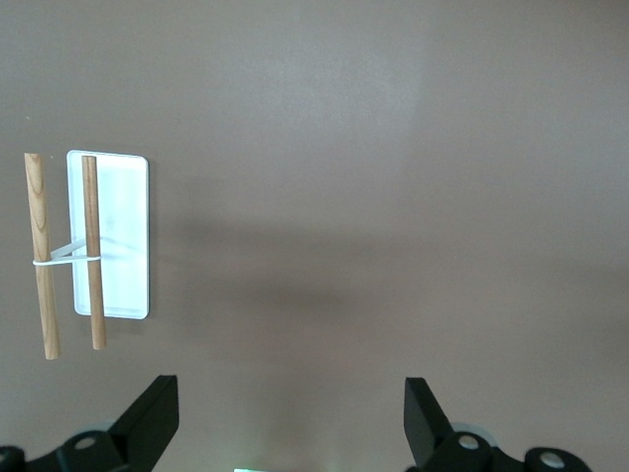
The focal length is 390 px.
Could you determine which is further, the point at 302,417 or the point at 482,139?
the point at 302,417

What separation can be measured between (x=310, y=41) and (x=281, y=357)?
1.514ft

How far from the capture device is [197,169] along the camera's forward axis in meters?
0.537

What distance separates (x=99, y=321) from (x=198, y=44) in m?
0.377

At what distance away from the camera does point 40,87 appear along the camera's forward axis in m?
0.509

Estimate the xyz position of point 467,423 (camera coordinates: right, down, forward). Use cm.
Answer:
(26.1, 32.0, 64.4)

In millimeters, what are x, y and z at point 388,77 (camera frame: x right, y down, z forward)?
(99, -213, 516)

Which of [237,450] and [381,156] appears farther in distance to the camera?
[237,450]

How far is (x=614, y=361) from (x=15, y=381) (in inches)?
38.13

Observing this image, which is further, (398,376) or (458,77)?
(398,376)

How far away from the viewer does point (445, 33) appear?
50.5 centimetres

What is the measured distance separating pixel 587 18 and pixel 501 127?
6.73 inches

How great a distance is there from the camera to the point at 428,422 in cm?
11.5

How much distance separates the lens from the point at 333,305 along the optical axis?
0.589 meters

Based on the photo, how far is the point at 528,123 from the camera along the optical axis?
0.534 metres

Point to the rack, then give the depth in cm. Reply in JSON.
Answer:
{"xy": [121, 196], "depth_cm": 53.9}

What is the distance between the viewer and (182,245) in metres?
0.561

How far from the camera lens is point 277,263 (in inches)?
22.48
